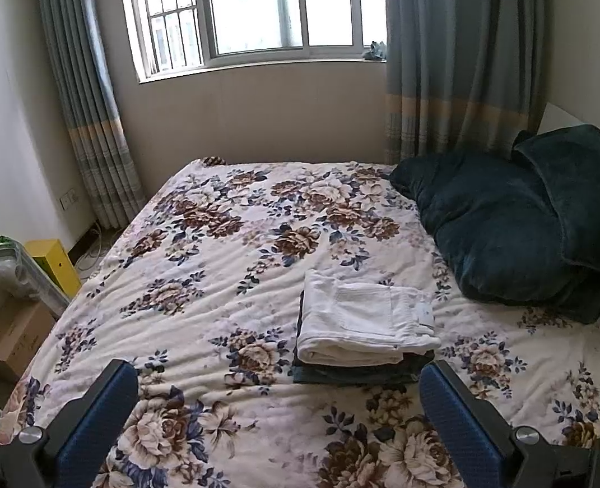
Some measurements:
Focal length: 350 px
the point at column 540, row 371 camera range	28.5in
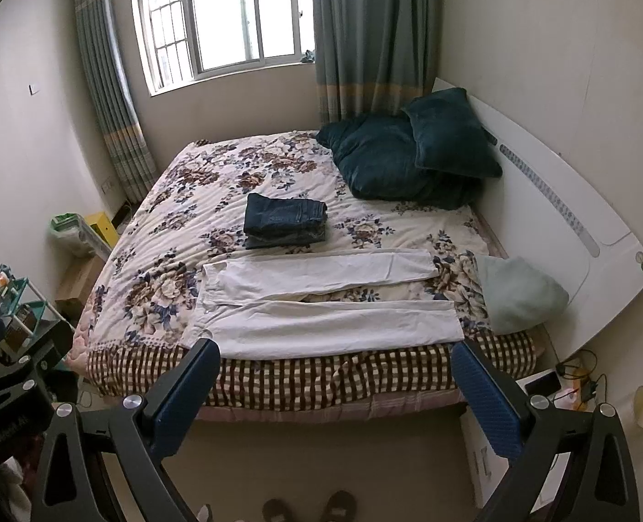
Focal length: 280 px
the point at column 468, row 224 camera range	47.0in
